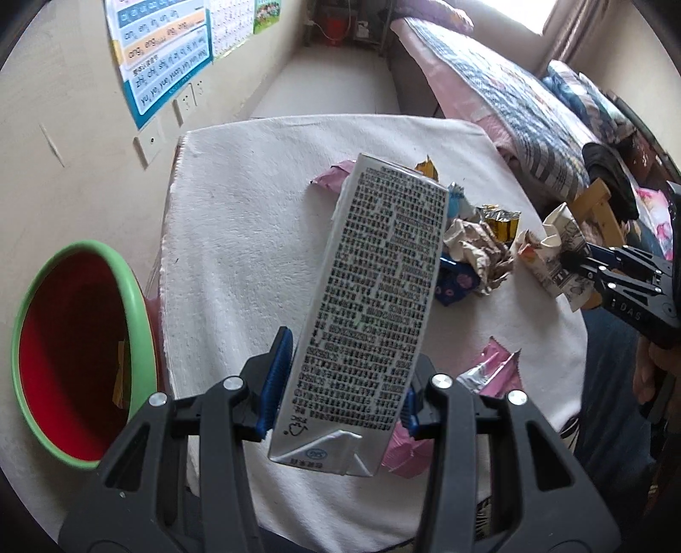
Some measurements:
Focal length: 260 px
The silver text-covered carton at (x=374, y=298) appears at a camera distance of 7.7cm.
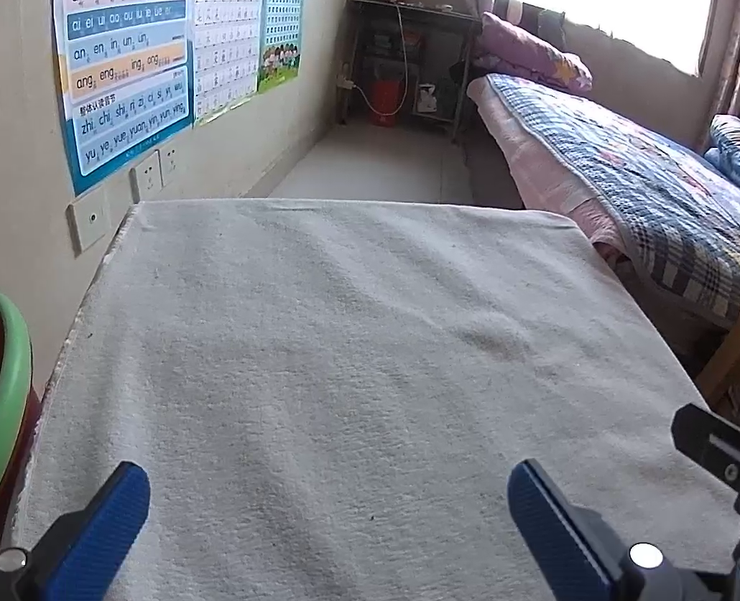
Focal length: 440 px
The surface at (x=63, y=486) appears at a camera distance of 18.3cm.
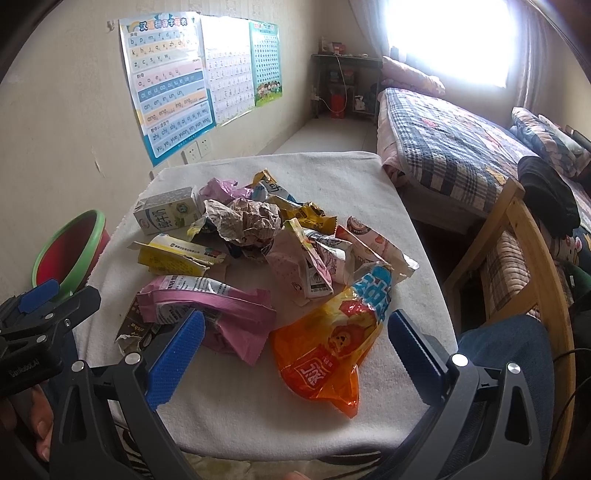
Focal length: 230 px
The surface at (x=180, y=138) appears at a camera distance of 73.1cm.
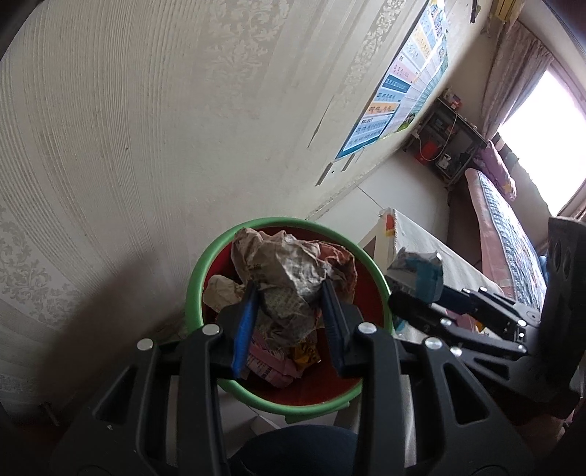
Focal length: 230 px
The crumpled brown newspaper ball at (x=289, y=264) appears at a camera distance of 11.2cm.
